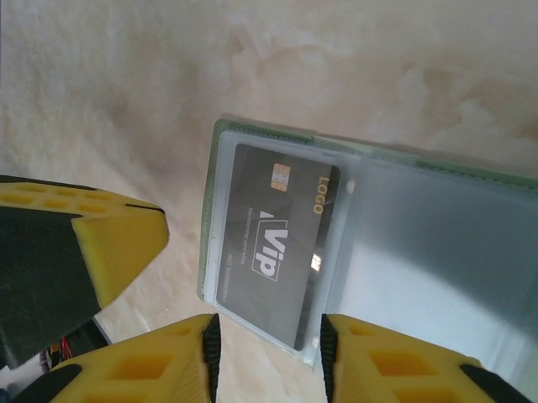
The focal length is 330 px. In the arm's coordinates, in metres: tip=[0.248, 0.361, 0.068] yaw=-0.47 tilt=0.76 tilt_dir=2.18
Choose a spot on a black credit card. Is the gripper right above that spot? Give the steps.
Black credit card: at (278, 243)
Where the gripper would land: (349, 282)
Offset right in the image ~ -0.033 m
Offset up in the image ~ 0.011 m
Image right, in the arm's axes = (cos(yaw), sin(yaw)) = (cos(-0.47), sin(-0.47)) = (0.892, -0.453)
Image up, in the arm's axes = (-sin(yaw), cos(yaw)) = (0.453, 0.892)
Move = offset right * image right + offset up * image up = -0.033 * (0.892, -0.453) + 0.011 * (0.453, 0.892) = (-0.024, 0.025) m
Target = tip + move = (0.248, 0.361) + (-0.024, 0.025) = (0.224, 0.386) m
Length of the move = sqrt((-0.024)**2 + 0.025**2) = 0.035 m
Lined up (within 0.02 m)? 0.035 >= 0.02, so no
